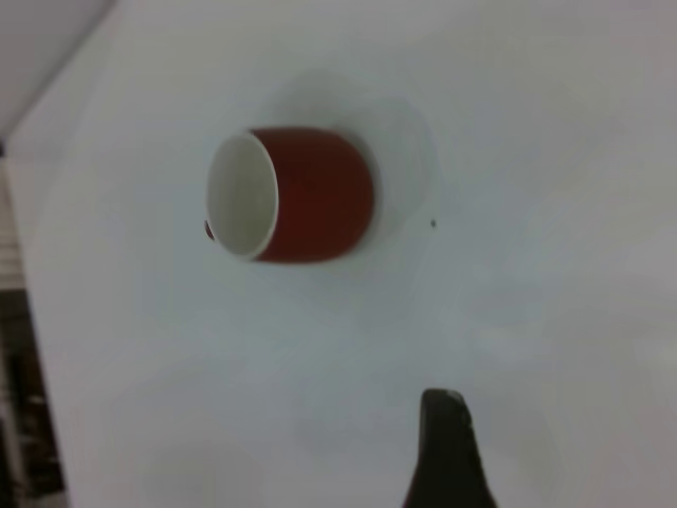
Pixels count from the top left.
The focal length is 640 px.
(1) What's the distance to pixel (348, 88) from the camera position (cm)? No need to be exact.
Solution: 45 cm
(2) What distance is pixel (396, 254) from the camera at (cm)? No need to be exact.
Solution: 43 cm
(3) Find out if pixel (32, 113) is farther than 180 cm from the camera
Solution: nope
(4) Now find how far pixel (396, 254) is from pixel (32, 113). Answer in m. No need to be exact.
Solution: 0.62 m
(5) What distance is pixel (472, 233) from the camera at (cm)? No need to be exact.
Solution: 39 cm
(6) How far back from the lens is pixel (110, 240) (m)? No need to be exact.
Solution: 0.72 m
